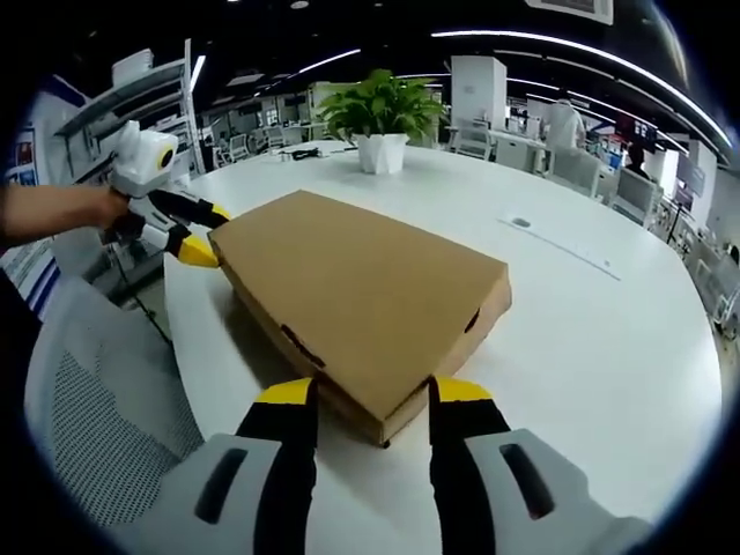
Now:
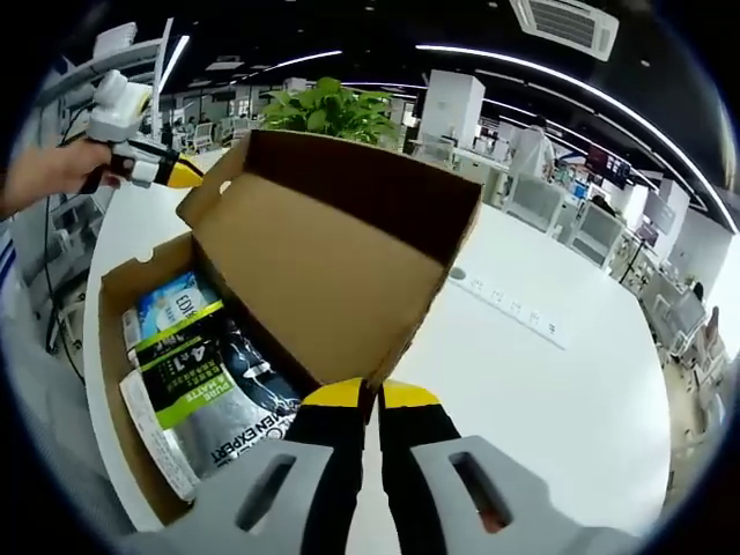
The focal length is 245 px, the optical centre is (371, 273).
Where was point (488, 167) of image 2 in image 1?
[525, 145]
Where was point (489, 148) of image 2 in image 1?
[522, 127]
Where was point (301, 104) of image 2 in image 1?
[358, 94]
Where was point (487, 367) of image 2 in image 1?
[563, 287]
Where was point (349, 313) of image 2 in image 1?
moved
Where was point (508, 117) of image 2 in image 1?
[534, 94]
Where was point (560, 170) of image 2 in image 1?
[593, 142]
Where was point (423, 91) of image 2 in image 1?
[448, 78]
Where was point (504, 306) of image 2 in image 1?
[566, 247]
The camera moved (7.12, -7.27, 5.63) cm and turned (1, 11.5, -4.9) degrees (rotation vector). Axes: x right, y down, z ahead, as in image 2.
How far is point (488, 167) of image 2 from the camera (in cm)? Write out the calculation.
Same point in image 1: (525, 145)
Lens distortion: too large to triangulate
Depth by eye: about 249.1 cm
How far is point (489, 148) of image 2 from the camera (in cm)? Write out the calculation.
Same point in image 1: (522, 127)
Lens distortion: too large to triangulate
Depth by eye: about 441.7 cm
